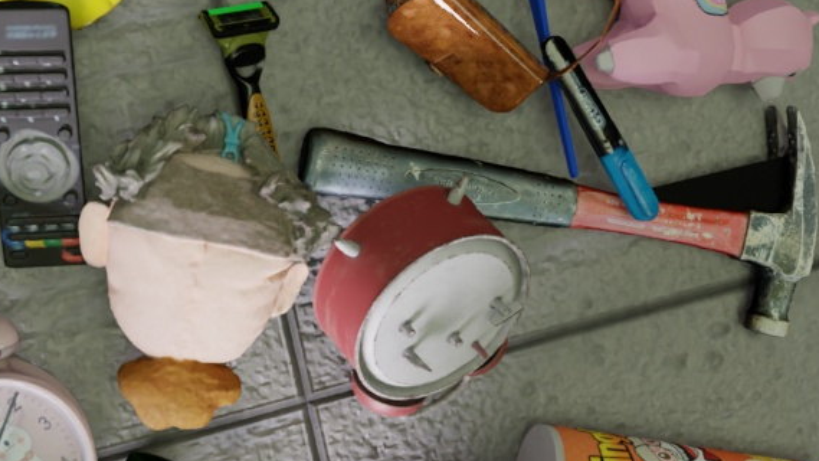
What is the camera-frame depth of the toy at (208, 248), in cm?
70.0
